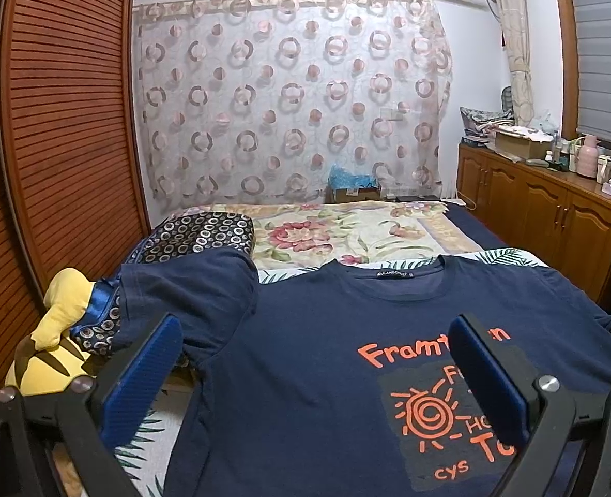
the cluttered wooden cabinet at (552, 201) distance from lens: 127.6 centimeters.
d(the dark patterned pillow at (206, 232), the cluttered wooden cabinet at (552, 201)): 167.2 centimeters.
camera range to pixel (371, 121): 207.8 centimeters.
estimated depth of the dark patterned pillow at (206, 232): 44.9 centimeters.
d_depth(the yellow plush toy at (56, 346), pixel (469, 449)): 22.1 centimeters.
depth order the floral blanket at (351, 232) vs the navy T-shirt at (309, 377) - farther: The floral blanket.
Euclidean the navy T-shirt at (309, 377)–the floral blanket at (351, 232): 106.3 centimeters.
